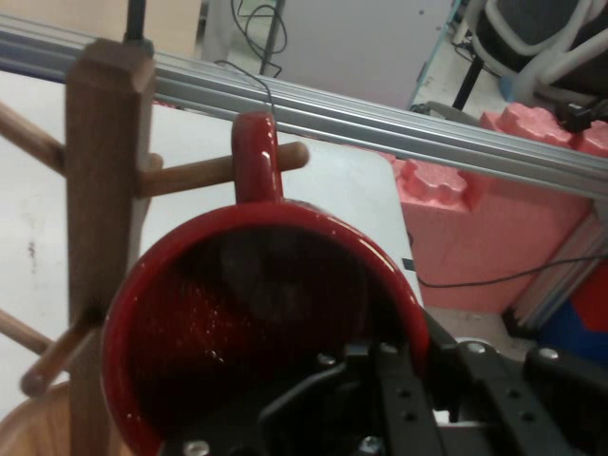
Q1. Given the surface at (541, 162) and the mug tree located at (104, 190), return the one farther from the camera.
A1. The surface at (541, 162), it's more distant.

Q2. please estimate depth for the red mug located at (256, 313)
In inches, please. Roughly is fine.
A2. That's 8 in.

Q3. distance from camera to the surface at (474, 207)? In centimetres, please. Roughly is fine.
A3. Close to 117 cm.

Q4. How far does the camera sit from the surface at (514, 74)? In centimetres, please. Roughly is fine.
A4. The camera is 150 cm from the surface at (514, 74).

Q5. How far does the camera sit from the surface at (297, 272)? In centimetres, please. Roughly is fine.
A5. Around 20 cm.

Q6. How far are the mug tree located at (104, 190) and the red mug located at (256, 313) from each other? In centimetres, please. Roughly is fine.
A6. Roughly 7 cm in a straight line.

